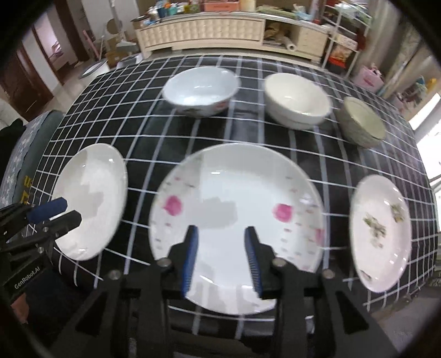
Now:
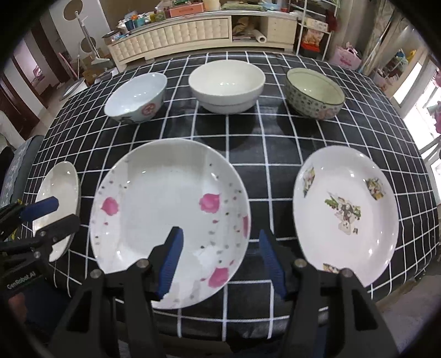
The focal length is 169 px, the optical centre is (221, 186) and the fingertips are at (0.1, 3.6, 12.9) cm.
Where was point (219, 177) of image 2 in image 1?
[297, 190]
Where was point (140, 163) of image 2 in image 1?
[215, 164]
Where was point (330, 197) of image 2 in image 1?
[366, 216]
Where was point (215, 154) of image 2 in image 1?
[295, 169]
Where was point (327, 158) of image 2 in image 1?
[371, 185]
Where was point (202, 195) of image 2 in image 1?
[275, 205]
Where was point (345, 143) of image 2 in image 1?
[379, 171]
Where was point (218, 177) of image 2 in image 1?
[296, 191]
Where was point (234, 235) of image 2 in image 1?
[306, 244]
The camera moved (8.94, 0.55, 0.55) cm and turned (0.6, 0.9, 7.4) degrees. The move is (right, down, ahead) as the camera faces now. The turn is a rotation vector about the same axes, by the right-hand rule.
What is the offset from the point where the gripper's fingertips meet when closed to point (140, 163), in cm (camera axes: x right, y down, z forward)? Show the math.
Same point in image 1: (215, 164)
Lens distortion: too large to triangulate
Depth by eye: about 20.0 cm
Right of the camera: about -10.5 cm
Down from the camera: about -3.0 cm
Offset = (right, down, depth) - fingertips = (-10.5, -3.0, 20.0) - (0.1, 3.6, 12.9) = (-10.6, -6.6, 7.1) cm
Between the fingers? no
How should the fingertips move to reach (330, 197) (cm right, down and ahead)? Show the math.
Same point in image 1: (366, 216)
Lens distortion: too large to triangulate
Depth by eye: about 18.3 cm
Right of the camera: about 14.0 cm
Down from the camera: about 1.4 cm
Offset = (right, down, depth) - fingertips = (14.0, 1.4, 18.3) - (0.1, 3.6, 12.9) = (13.9, -2.2, 5.4) cm
Between the fingers? no
